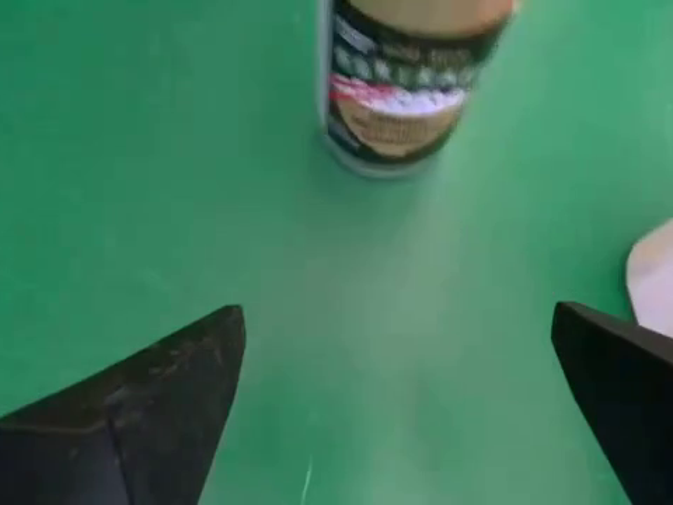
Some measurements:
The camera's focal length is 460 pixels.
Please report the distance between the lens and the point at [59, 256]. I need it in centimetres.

18.4 cm.

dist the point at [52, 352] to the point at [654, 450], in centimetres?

18.7 cm.

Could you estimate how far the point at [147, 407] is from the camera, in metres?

0.069 m.

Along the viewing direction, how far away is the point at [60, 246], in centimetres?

18.5 cm.

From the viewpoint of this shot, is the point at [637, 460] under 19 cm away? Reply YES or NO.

YES.

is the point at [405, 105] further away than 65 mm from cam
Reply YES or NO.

YES.

